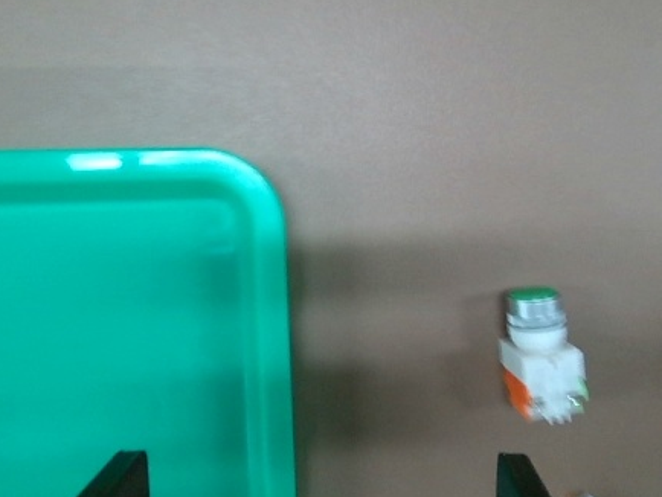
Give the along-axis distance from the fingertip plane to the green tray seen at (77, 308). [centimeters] 13.0
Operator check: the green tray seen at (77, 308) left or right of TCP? left
